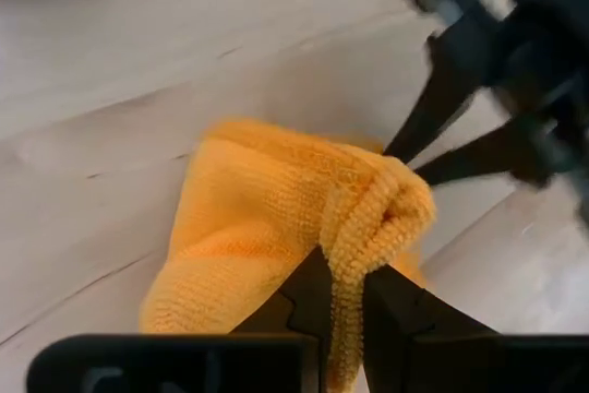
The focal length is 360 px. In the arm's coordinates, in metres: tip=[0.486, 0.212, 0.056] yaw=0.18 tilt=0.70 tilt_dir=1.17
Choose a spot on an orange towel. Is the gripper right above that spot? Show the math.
Orange towel: pixel (370, 213)
Where the gripper would land: (344, 258)
Error right in the picture ≈ -0.003 m
Error up in the picture ≈ 0.012 m
Picture right, in the arm's axes = (cos(yaw), sin(yaw)) = (cos(0.18), sin(0.18)) = (0.984, 0.179)
Picture up, in the arm's axes = (-sin(yaw), cos(yaw)) = (-0.179, 0.984)
Move = error right × picture right + error up × picture up = -0.003 × (0.984, 0.179) + 0.012 × (-0.179, 0.984) = (-0.005, 0.011) m
Goal = tip + move = (0.486, 0.212) + (-0.005, 0.011) = (0.481, 0.223) m
Length of the move = √((-0.005)² + 0.011²) = 0.012 m
Lined up (within 0.02 m)? 0.012 < 0.02, so yes
